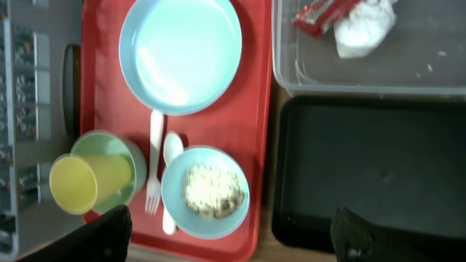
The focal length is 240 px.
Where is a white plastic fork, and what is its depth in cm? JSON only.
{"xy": [153, 193], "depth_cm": 36.7}
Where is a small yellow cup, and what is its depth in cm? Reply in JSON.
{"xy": [78, 193], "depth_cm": 32.3}
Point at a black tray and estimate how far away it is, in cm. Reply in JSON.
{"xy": [371, 156], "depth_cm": 29.2}
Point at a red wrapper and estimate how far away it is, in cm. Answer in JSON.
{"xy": [322, 13], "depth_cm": 26.7}
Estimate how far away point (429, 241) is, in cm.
28.3
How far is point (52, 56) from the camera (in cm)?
34.5
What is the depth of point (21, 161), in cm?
31.6
